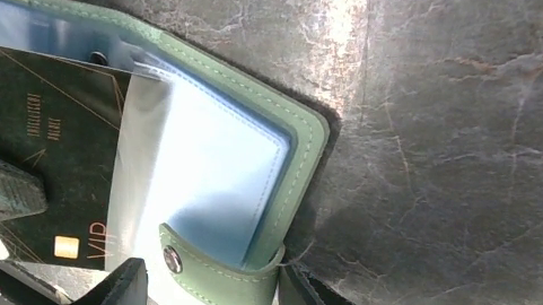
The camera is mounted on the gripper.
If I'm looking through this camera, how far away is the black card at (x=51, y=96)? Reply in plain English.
From where the picture was taken, the black card is about 14.9 centimeters away.
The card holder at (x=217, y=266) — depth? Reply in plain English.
The image puts the card holder at (x=217, y=266) at a depth of 15.0 centimeters.
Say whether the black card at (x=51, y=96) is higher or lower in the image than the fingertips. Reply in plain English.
The black card at (x=51, y=96) is higher in the image.
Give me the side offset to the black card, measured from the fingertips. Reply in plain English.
The horizontal offset in the image from the tool tip to the black card is 5.0 centimeters to the left.
